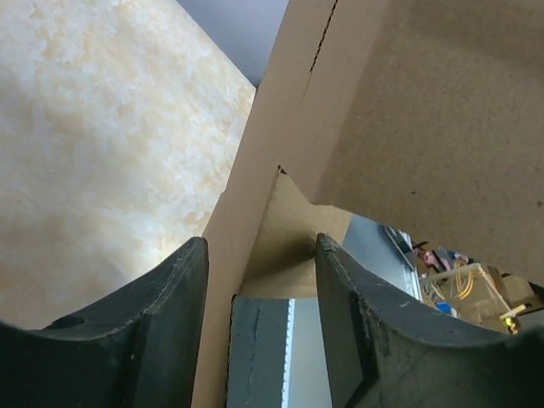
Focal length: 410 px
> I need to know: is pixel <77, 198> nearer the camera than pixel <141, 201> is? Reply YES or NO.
YES
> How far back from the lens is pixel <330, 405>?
529 millimeters
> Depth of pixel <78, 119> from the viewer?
401 millimeters
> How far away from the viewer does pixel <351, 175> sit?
94 millimeters
